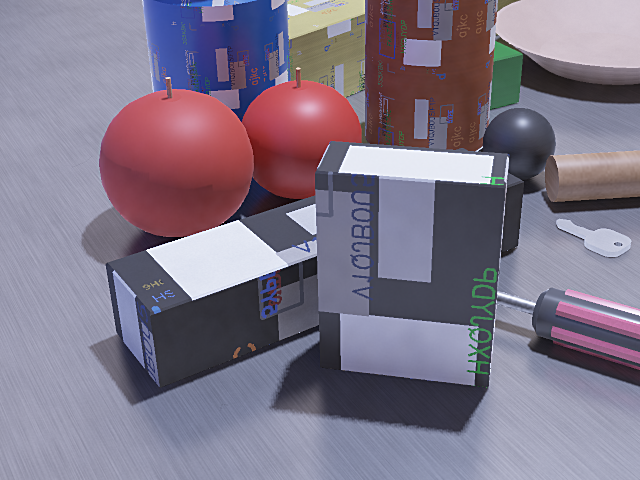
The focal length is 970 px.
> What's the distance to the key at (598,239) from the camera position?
~48.3 centimeters.
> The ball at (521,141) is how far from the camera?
~52.0 centimeters.
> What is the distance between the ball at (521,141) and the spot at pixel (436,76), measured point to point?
~5.8 centimeters.
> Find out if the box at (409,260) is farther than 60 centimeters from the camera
No.
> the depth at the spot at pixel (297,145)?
~49.3 centimeters.
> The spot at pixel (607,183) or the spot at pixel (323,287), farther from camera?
The spot at pixel (607,183).
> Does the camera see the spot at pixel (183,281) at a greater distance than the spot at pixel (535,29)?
No.
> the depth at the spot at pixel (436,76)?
~53.2 centimeters.
